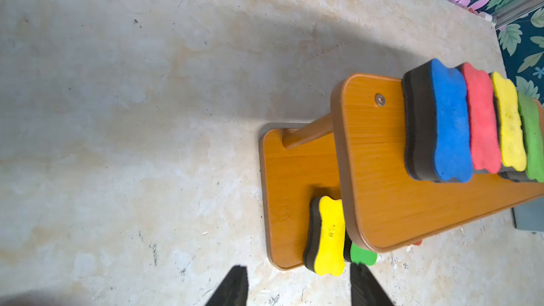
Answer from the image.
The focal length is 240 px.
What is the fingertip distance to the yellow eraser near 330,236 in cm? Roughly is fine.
approx. 16 cm
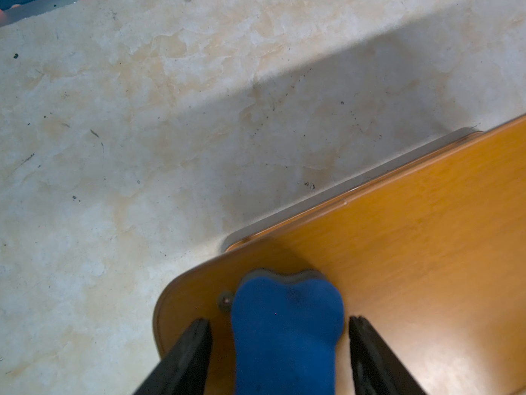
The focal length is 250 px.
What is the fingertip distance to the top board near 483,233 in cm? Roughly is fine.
approx. 9 cm
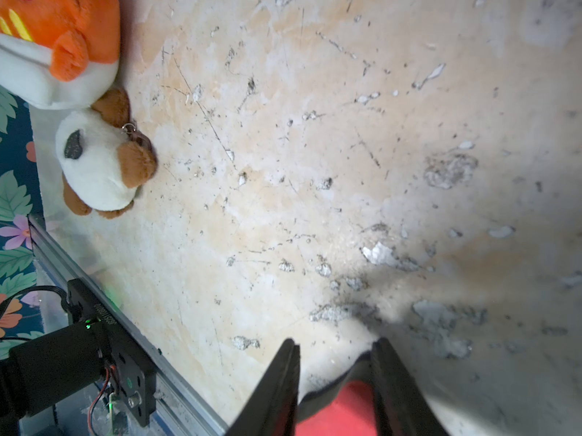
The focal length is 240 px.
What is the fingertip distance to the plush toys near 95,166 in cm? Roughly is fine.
approx. 20 cm
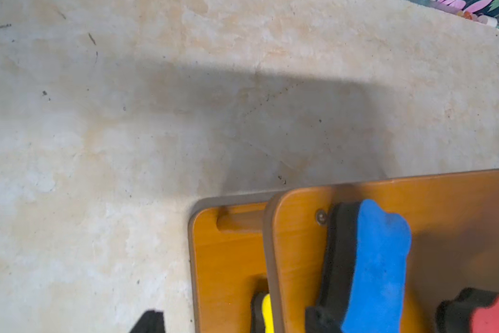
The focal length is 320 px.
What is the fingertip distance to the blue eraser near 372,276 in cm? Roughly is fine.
approx. 8 cm
